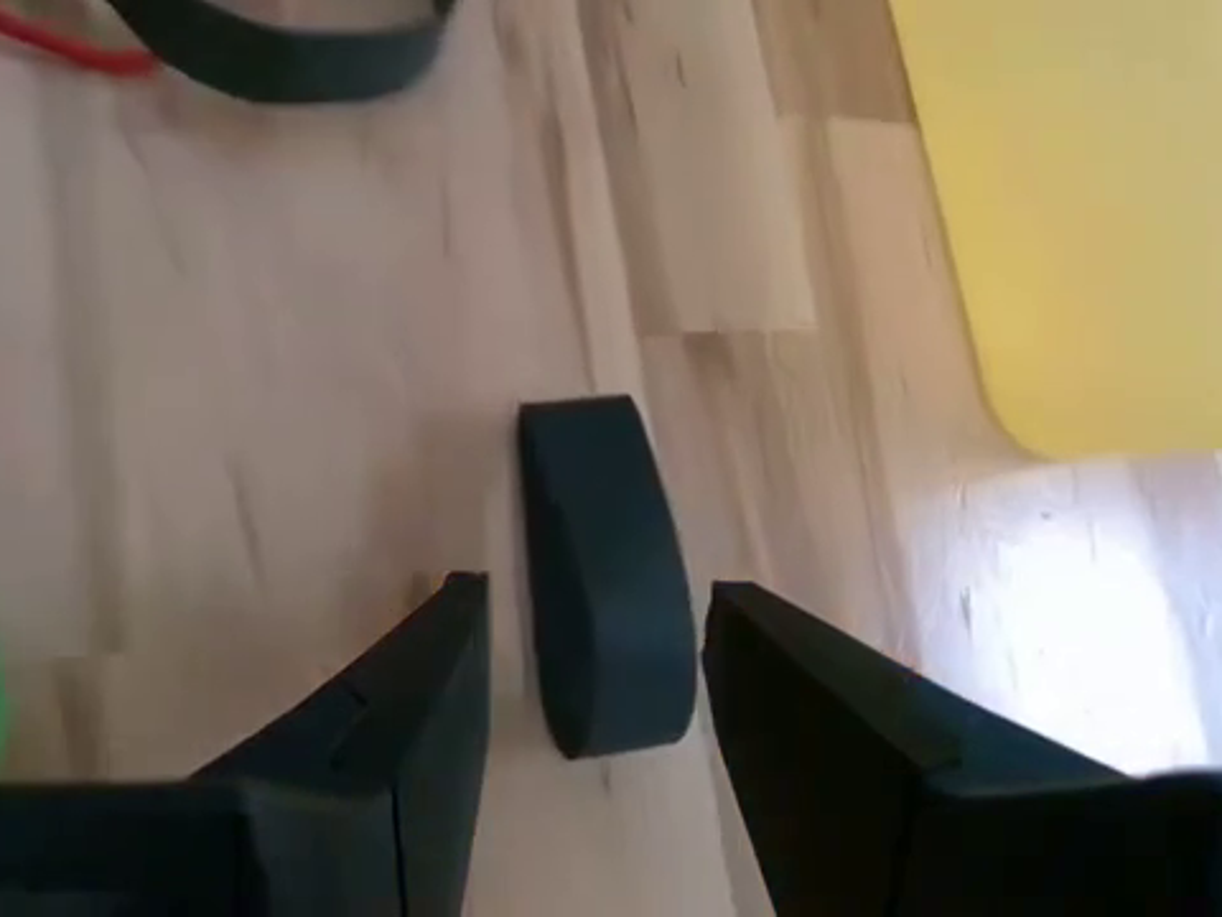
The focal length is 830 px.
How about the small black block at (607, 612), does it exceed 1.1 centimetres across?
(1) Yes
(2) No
(1)
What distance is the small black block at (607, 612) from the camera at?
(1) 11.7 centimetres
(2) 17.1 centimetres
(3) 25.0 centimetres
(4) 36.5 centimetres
(1)
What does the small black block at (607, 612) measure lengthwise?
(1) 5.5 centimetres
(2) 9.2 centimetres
(1)
